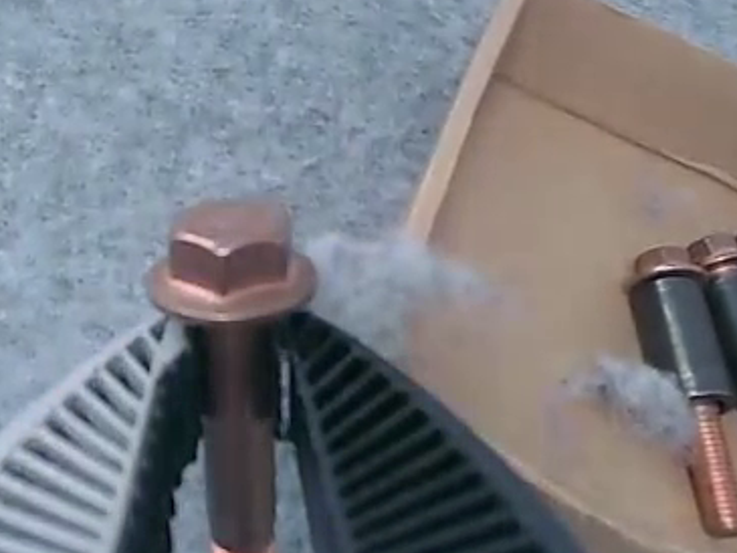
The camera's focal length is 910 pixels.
Q1. At what distance from the camera does pixel <110, 487> appear? No need to be exact. Write numbers in words.
A1. Nine centimetres

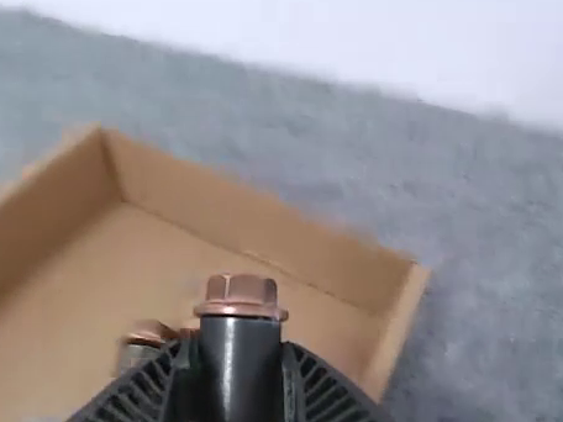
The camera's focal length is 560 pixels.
Q2. At what distance from the camera does pixel <53, 363> appear? No need to be exact. Write numbers in words.
A2. Twenty centimetres

